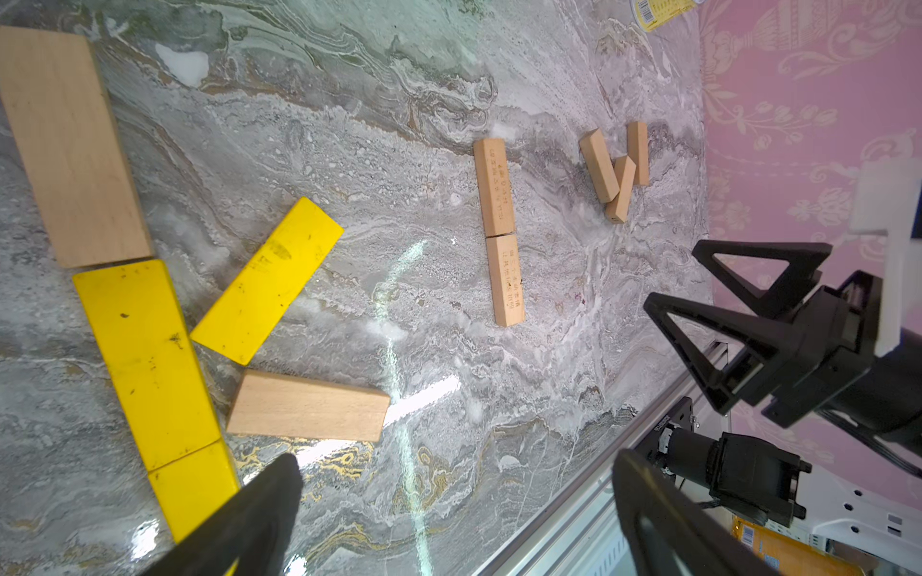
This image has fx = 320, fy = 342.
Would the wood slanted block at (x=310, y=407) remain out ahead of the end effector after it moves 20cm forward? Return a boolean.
False

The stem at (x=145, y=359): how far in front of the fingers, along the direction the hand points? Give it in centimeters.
5.6

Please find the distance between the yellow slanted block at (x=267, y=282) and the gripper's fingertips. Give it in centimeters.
14.2

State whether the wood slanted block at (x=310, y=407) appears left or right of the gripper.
left

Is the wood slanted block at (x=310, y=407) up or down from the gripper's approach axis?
down

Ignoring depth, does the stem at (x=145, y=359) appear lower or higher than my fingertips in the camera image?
Higher

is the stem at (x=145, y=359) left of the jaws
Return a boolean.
True

